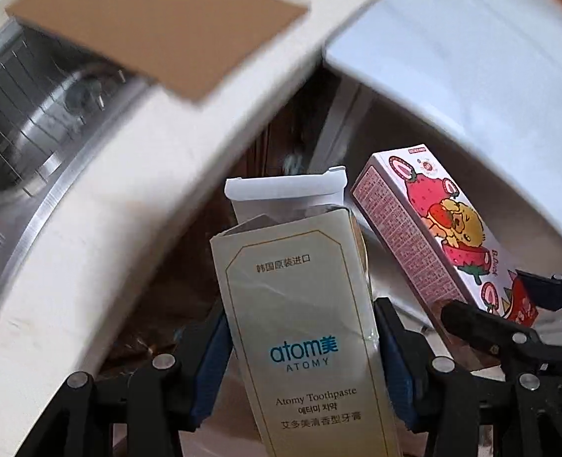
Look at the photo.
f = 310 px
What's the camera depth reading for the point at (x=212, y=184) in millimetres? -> That's 224mm.
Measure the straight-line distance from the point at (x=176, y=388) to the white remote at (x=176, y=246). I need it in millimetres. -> This image doesn't seem to have a white remote in it.
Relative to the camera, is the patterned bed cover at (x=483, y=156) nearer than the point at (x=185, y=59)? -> I don't see a patterned bed cover.
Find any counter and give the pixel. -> (x=117, y=209)
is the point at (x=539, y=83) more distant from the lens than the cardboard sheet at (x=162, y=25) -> yes
